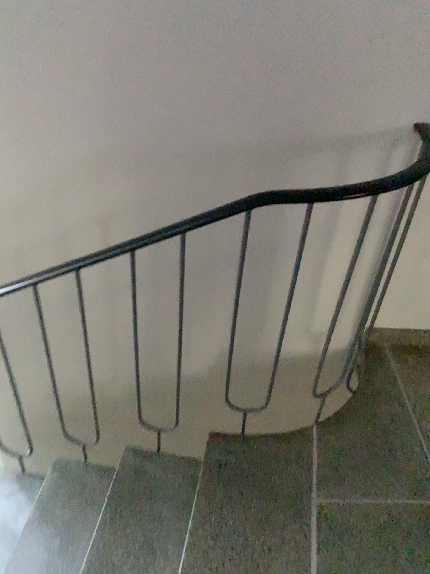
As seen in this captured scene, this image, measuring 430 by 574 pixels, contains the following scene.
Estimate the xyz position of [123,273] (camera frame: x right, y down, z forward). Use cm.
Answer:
(-35, -3, 182)

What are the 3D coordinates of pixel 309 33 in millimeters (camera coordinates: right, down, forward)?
(261, -678, 1312)

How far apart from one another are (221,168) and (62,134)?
506 millimetres

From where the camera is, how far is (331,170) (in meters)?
1.55

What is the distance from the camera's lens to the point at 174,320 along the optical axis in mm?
1957

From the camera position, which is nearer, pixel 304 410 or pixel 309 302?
pixel 309 302

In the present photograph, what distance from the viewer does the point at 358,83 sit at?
1.39m

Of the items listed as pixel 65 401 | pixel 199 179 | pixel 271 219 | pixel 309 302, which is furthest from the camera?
pixel 65 401

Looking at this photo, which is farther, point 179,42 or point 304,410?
point 304,410

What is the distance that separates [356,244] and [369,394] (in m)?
0.77

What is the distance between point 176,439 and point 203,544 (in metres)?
1.08

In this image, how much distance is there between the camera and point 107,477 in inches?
73.1

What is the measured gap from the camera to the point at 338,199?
46.1 inches

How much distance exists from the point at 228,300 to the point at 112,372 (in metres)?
0.67

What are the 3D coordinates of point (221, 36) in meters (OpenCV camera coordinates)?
(0.02, -0.67, 1.32)

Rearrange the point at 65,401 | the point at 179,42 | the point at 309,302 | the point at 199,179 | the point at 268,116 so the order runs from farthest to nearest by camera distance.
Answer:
the point at 65,401 > the point at 309,302 > the point at 199,179 > the point at 268,116 > the point at 179,42

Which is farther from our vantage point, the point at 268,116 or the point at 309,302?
the point at 309,302

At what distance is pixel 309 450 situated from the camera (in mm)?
1596

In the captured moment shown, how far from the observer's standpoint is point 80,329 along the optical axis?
1748mm

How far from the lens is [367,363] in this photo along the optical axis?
79.3 inches

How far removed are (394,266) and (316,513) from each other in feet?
2.94

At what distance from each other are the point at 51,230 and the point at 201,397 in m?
1.05

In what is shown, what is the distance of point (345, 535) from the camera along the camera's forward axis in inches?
54.9
